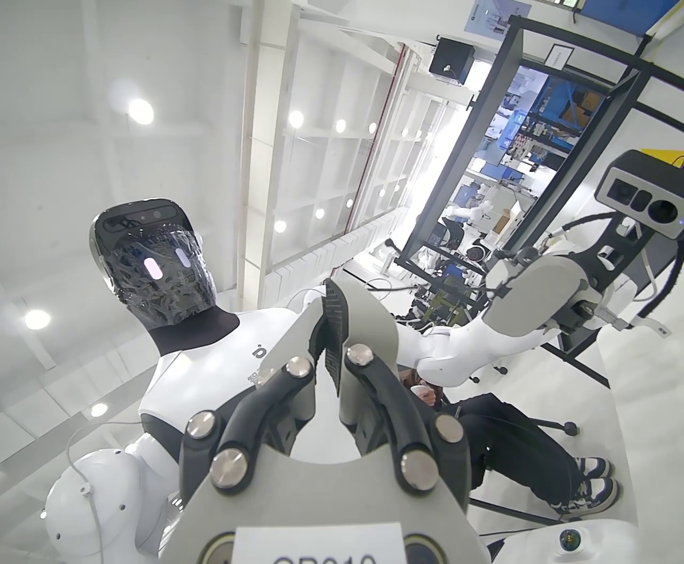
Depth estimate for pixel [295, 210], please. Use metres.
3.87 meters.
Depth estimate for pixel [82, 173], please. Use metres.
2.11 meters.
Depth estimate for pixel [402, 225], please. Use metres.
5.61 meters.
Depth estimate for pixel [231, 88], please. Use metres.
2.66 meters.
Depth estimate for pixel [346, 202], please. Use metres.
4.80 meters.
